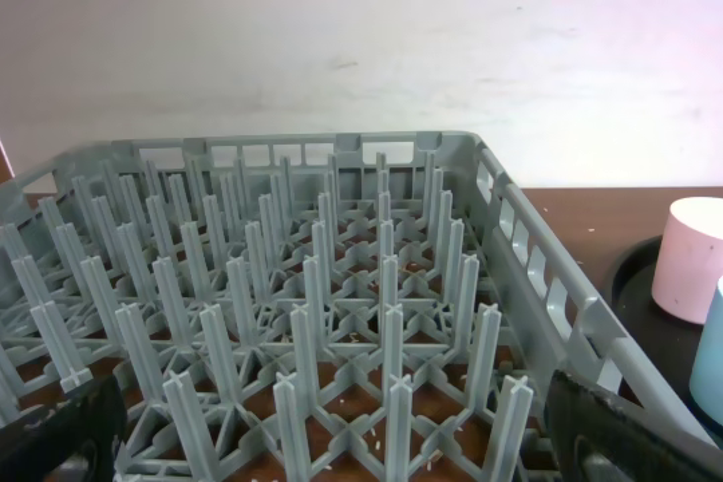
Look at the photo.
[INFO] the pink cup at pixel x=710, y=255 lateral offset from the jaws: right: 0.273 m
[INFO] remaining TCP advance to the pink cup at pixel x=710, y=255: 0.209 m
